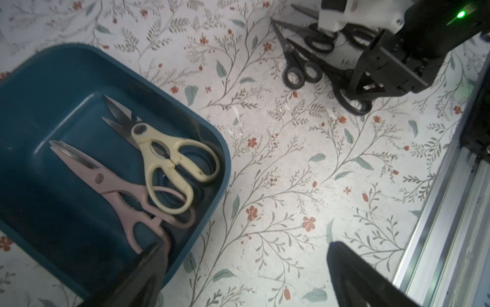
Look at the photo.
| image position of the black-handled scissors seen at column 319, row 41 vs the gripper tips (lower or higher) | higher |
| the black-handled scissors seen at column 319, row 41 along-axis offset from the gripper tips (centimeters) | 28.6 |
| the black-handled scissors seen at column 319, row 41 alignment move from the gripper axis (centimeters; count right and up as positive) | [+13.0, +11.5] |
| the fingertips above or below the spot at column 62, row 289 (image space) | above |
